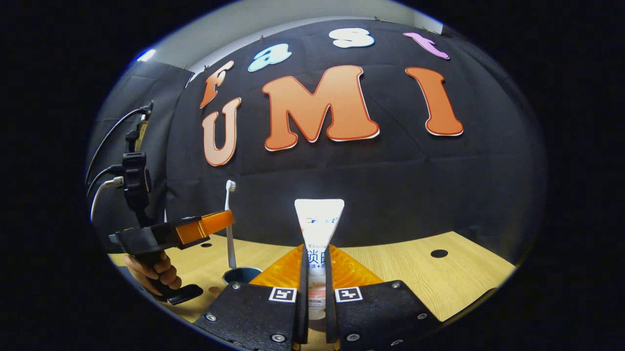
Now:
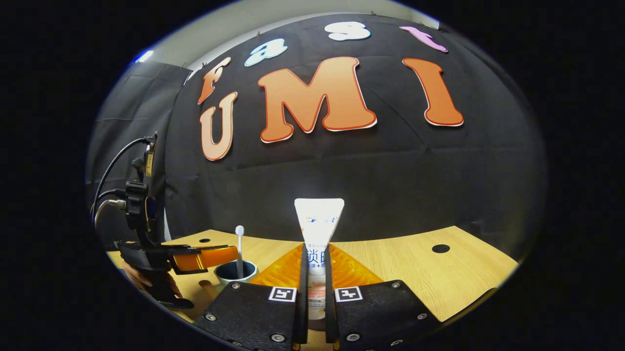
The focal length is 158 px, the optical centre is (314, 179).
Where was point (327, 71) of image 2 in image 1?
[332, 80]
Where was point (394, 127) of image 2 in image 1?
[395, 137]
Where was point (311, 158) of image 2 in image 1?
[315, 167]
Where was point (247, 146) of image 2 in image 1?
[251, 153]
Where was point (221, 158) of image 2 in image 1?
[224, 164]
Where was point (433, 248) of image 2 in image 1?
[432, 253]
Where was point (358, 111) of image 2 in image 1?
[361, 121]
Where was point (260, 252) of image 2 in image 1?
[263, 258]
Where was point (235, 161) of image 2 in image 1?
[238, 168]
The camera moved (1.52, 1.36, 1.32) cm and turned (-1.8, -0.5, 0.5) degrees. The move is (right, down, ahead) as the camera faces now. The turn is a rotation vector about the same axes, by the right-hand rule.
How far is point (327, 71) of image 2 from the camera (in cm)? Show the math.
Match in image 1: (332, 80)
Lens distortion: too large to triangulate
Estimated depth ≈ 39.9 cm
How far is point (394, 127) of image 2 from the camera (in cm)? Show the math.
Match in image 1: (395, 137)
Lens distortion: too large to triangulate
Estimated depth ≈ 38.8 cm
